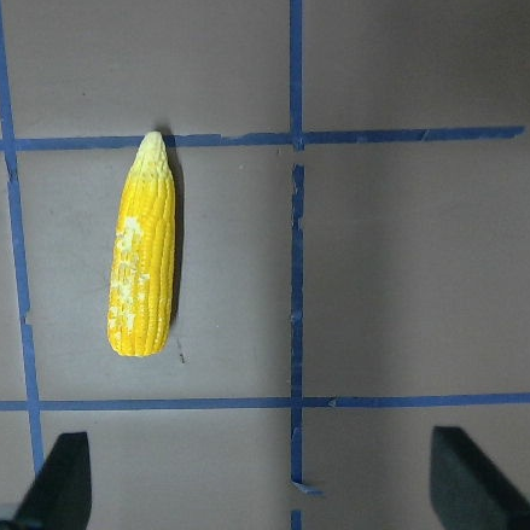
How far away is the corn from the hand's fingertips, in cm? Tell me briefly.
24.4 cm in a straight line.
